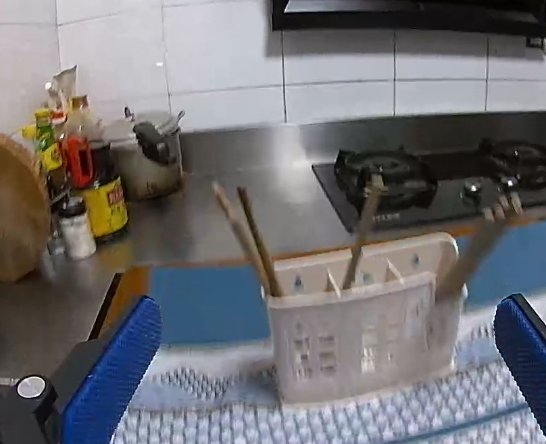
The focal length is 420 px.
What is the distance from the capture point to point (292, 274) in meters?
0.392

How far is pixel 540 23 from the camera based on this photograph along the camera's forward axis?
101.1 centimetres

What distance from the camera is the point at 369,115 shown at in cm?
118.0

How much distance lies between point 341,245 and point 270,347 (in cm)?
31.3

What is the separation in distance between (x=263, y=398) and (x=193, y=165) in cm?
86.4

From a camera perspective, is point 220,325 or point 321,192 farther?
point 321,192

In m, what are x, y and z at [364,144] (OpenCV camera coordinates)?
(0.268, -0.226, 1.191)

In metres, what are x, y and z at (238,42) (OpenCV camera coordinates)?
(-0.105, -0.487, 1.065)

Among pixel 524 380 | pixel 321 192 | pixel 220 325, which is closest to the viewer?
pixel 524 380

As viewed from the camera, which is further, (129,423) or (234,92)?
(234,92)

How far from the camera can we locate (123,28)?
102.0cm

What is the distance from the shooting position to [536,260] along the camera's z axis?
1.828 feet

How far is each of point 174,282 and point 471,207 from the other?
2.087 feet

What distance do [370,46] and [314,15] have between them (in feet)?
0.667

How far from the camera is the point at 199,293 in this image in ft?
1.927

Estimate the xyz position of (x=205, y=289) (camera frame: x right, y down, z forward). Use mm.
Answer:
(-98, 98, 594)

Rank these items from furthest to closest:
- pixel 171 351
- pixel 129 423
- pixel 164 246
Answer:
pixel 164 246 → pixel 171 351 → pixel 129 423

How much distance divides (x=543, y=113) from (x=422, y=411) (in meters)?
1.265

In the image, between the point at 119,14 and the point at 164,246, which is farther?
the point at 119,14

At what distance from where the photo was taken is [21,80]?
0.820m

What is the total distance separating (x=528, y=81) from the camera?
1.160m

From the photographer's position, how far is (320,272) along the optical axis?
397 mm

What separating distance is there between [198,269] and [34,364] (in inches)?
11.54
